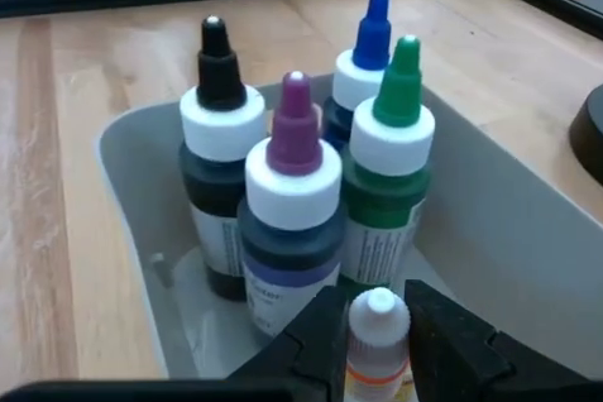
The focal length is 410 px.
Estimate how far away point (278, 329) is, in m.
0.161
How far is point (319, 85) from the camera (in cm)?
18.1
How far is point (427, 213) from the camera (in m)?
0.208
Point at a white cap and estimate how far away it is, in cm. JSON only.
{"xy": [388, 148], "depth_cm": 13.1}
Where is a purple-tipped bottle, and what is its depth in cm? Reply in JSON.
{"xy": [290, 209], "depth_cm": 11.6}
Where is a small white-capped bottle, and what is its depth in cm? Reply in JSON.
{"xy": [379, 312], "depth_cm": 9.1}
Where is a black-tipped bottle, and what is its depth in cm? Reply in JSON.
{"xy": [223, 108], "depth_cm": 13.1}
